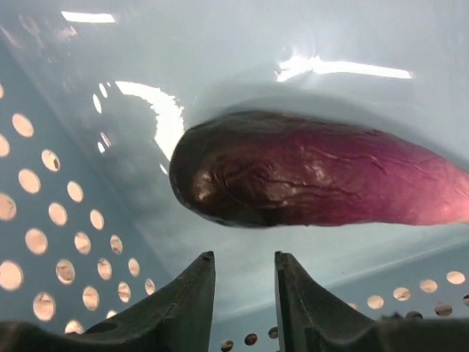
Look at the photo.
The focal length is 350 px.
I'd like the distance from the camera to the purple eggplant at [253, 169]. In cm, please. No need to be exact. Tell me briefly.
The camera is separated from the purple eggplant at [253, 169] by 12 cm.

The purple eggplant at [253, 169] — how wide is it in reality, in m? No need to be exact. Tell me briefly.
The real width of the purple eggplant at [253, 169] is roughly 0.04 m.

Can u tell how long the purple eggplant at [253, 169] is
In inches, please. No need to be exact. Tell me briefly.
At its longest, the purple eggplant at [253, 169] measures roughly 5 in.

